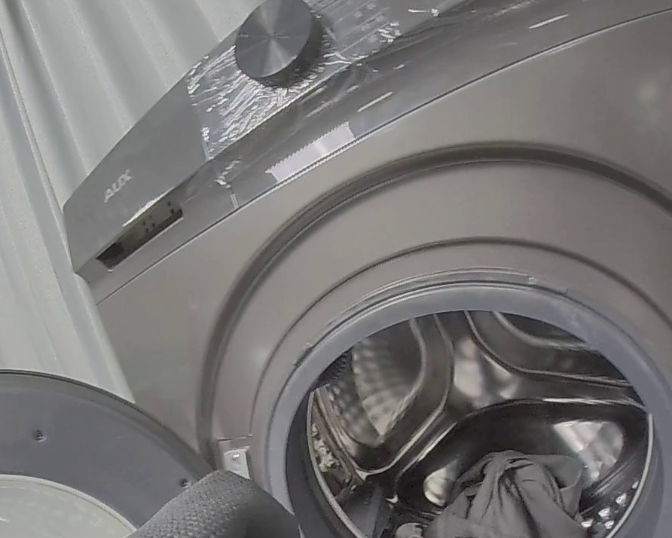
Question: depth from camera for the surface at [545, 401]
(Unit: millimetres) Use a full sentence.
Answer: Seen from the camera, the surface at [545, 401] lies at a depth of 478 mm.

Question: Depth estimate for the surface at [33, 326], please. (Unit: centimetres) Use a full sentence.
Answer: From where the picture was taken, the surface at [33, 326] is about 120.4 cm away.

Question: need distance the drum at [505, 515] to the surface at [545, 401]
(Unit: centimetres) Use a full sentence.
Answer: Between the drum at [505, 515] and the surface at [545, 401], the distance is 16.3 cm.

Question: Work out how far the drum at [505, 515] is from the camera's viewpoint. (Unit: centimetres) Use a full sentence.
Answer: From the lens, the drum at [505, 515] is about 36.5 cm away.

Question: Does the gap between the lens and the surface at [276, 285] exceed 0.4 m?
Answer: No.

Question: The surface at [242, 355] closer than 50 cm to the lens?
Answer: Yes.

